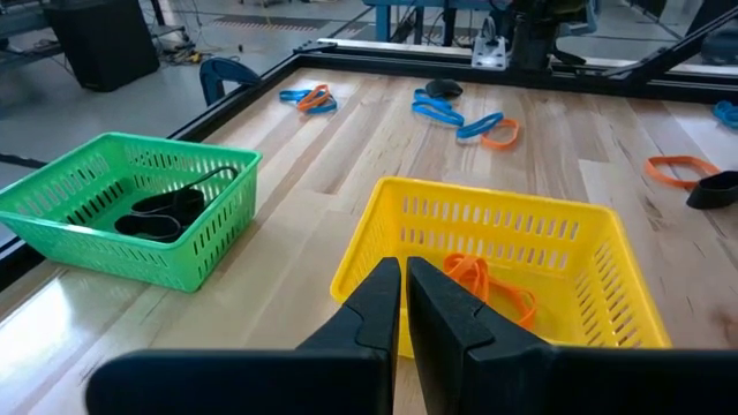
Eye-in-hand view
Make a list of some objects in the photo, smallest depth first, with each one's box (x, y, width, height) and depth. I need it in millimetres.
1. orange strap: [443, 254, 93, 76], 237 mm
2. yellow plastic basket: [331, 178, 339, 170], 247 mm
3. green plastic basket: [0, 133, 261, 159], 287 mm
4. orange strap: [645, 156, 76, 34], 366 mm
5. orange strap: [481, 119, 39, 31], 413 mm
6. blue strap: [457, 112, 47, 27], 434 mm
7. blue strap: [412, 100, 53, 27], 460 mm
8. orange strap: [298, 84, 32, 28], 498 mm
9. black computer mouse: [426, 80, 38, 19], 514 mm
10. blue strap: [414, 89, 38, 22], 519 mm
11. blue chair: [199, 58, 62, 48], 525 mm

